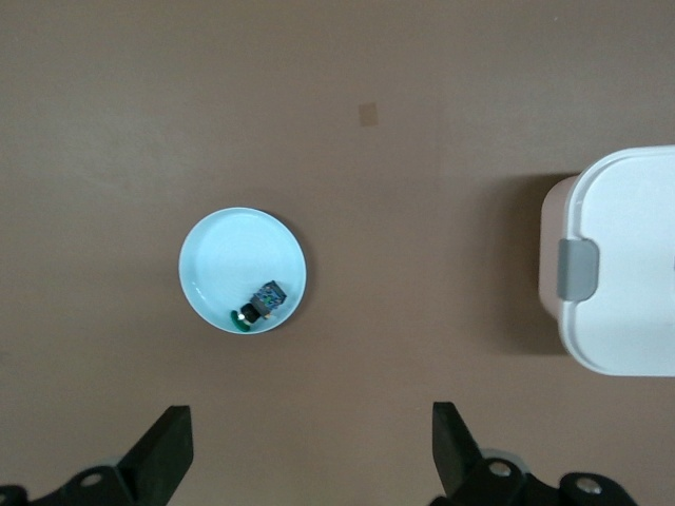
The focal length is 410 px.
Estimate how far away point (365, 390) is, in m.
0.620
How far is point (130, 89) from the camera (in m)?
0.571
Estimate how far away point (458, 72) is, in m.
0.539
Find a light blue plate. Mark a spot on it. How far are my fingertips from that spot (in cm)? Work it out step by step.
Where the fingertips would meet: at (315, 412), depth: about 16.4 cm
Light blue plate: at (239, 248), depth: about 59.3 cm
Forward = object depth - fingertip depth = 59.3 - 16.4 = 42.9 cm
Right of the fingertips: about -13.6 cm
Down from the fingertips: about -7.6 cm
Straight-line distance = sqrt(forward^2 + right^2 + down^2) = sqrt(42.9^2 + (-13.6)^2 + (-7.6)^2) = 45.6 cm
